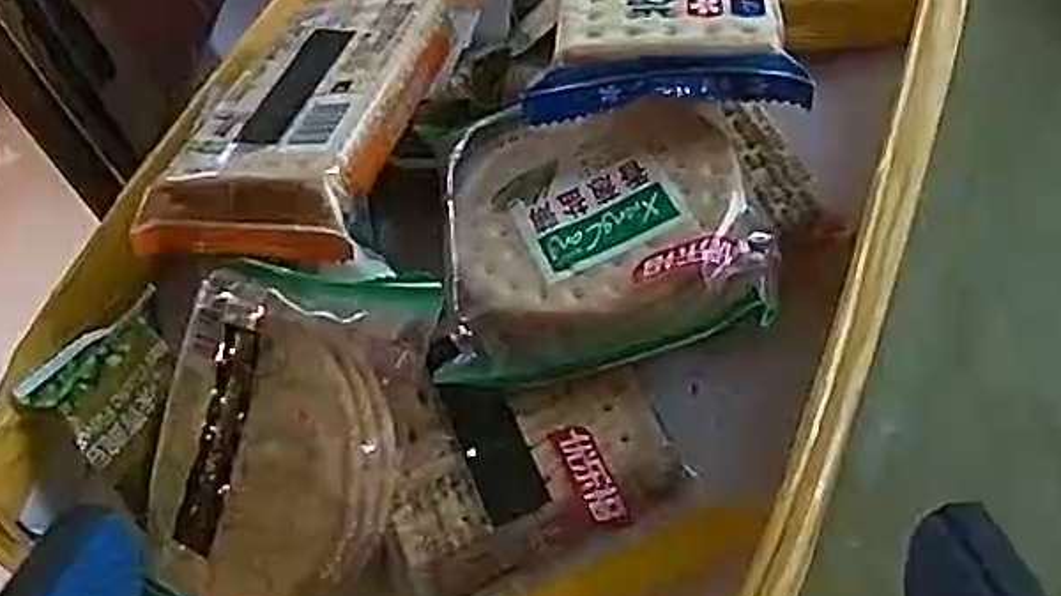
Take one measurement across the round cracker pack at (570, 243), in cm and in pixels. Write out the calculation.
Actual size ≈ 7.5 cm
Opposite edges: (451, 258), (769, 219)
Size in pixels = √((769 - 451)² + (258 - 219)²) = 320 px
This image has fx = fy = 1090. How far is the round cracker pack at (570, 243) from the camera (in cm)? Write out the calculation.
Distance from the camera = focal length × actual size / size in pixels = 1090 × 7.5 / 320 = 25.5 cm
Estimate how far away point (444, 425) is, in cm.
25.0
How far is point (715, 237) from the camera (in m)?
0.238
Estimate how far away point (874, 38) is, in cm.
30.1
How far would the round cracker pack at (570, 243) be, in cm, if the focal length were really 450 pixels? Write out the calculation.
Distance from the camera = focal length × actual size / size in pixels = 450 × 7.5 / 320 = 10.5 cm
